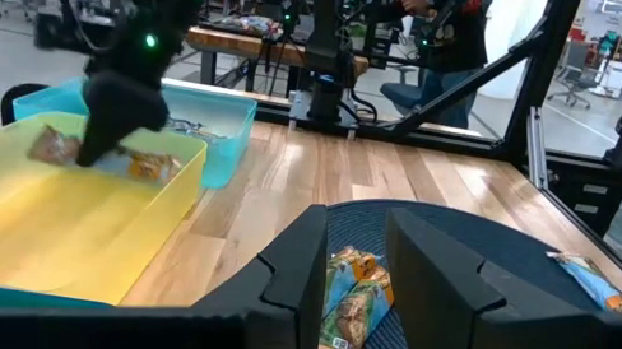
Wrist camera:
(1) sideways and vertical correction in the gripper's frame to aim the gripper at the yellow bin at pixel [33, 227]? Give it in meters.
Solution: left 0.286 / down 0.138
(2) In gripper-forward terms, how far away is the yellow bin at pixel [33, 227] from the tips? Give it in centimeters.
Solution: 24.0
